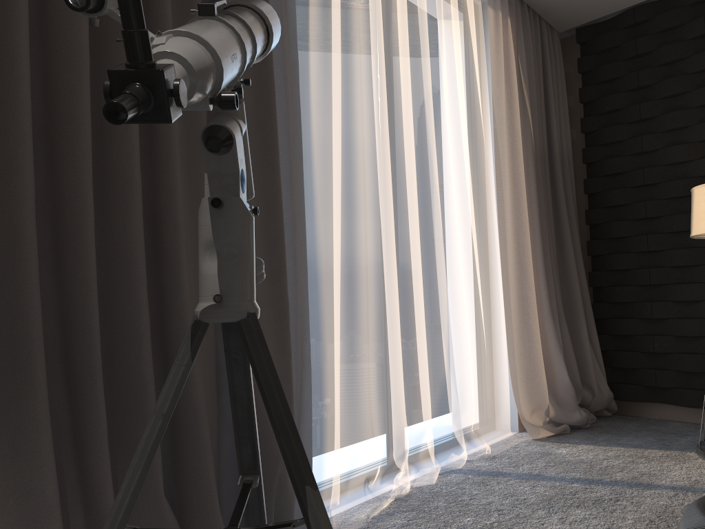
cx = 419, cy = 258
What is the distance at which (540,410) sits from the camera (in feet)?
10.7

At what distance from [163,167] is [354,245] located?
34.1 inches

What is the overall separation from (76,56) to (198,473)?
1.00 metres

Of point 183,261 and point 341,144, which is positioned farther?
point 341,144

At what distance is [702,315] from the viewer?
11.1 feet

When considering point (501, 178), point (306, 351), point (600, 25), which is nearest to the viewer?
point (306, 351)

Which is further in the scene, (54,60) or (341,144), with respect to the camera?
(341,144)

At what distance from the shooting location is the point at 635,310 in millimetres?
3661

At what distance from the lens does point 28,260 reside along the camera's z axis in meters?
1.24

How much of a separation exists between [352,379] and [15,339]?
1192 millimetres

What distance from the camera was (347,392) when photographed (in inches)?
87.6

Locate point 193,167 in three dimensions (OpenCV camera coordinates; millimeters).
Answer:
(-596, -239, 1598)

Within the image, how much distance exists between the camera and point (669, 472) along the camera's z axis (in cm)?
253

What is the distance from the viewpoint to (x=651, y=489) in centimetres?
233

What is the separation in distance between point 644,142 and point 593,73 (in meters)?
0.61

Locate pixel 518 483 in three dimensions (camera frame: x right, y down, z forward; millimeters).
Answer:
(400, 912, 2452)

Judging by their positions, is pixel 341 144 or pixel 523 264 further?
pixel 523 264

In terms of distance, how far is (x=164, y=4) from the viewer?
1545 millimetres

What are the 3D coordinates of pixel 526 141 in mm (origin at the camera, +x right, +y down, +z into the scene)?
(603, -656, 3399)

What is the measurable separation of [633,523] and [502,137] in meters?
1.99

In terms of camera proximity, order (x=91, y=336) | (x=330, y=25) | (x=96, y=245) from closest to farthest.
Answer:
1. (x=91, y=336)
2. (x=96, y=245)
3. (x=330, y=25)

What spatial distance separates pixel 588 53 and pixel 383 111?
83.7 inches

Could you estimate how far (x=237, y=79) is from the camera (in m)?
0.95
